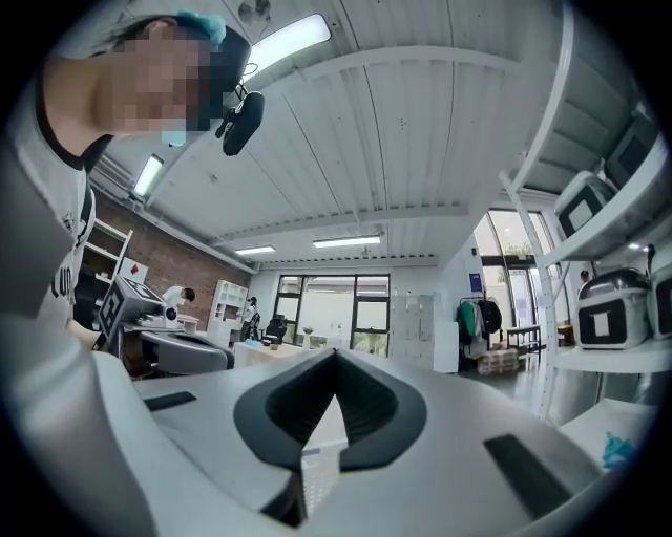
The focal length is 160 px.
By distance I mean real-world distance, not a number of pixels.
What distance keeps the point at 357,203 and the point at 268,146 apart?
136.0cm

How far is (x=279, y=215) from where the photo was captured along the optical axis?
256.2 centimetres

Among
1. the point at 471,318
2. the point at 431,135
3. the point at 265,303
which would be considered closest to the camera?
the point at 431,135

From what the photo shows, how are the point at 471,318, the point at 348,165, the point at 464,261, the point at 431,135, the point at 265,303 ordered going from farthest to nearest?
the point at 265,303
the point at 464,261
the point at 471,318
the point at 348,165
the point at 431,135

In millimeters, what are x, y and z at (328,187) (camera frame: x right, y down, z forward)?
(-109, -1058, 1937)

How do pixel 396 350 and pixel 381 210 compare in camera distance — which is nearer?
pixel 381 210

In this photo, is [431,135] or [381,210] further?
[381,210]

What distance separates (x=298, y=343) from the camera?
377.7 cm

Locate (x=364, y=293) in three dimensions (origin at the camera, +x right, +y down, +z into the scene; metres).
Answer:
(0.677, 0.594, 3.729)

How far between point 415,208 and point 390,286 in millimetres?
1949

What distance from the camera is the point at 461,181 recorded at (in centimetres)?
151.4

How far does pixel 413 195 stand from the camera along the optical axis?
189.3cm

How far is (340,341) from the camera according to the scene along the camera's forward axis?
3.479 m

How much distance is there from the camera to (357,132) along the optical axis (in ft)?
4.055

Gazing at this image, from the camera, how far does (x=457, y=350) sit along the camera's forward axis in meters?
2.186

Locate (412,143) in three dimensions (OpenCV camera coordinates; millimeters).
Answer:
(748, -1240, 1245)

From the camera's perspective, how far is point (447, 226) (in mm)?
2306

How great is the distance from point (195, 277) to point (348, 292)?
374.9 centimetres

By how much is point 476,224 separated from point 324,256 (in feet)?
10.310

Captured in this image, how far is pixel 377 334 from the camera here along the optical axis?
331.8 cm

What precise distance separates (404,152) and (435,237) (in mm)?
1842

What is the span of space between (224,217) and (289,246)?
1522 millimetres

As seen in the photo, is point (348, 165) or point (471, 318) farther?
point (471, 318)
